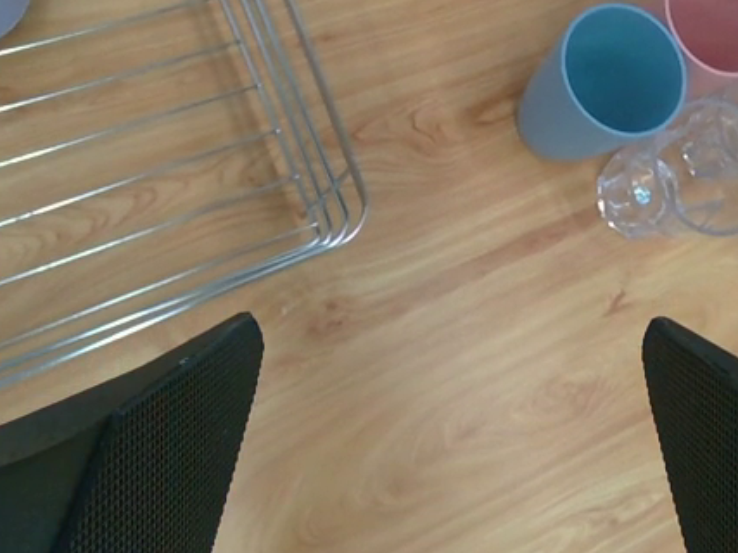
Looking at this shot, is the blue cup at <607, 88> on the right side of the fingertips?
[A] Yes [B] No
-> [A]
Is the direct distance between the dish rack at <108, 168> and the gripper's fingertips at most 23 centimetres?
[A] No [B] Yes
-> [A]
I need the pink cup at <723, 28> at the blue cup at <607, 88>. Do I move it left or right in the picture?
[A] right [B] left
-> [B]
If you start at the dish rack at <108, 168> and move toward the pink cup at <723, 28> in the picture, do you go down or up?
[A] up [B] down
-> [A]
